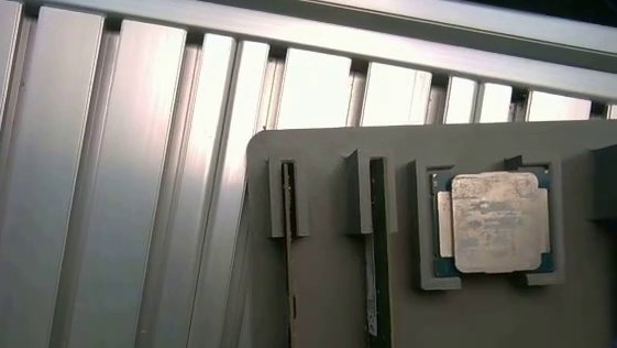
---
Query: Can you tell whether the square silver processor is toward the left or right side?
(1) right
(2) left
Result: 1
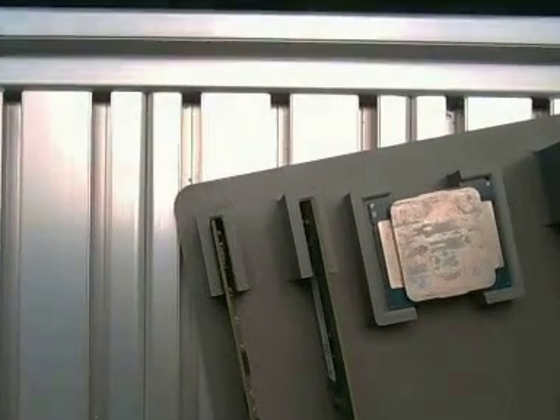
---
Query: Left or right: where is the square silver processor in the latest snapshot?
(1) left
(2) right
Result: 2
